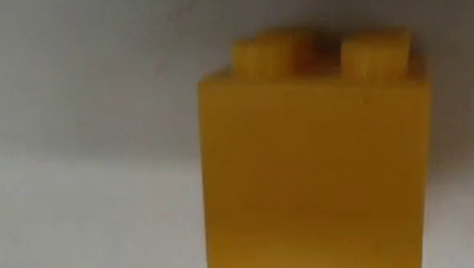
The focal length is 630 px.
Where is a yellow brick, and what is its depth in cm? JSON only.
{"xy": [313, 130], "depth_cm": 8.8}
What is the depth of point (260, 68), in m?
0.092
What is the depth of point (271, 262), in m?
0.095
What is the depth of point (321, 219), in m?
0.091
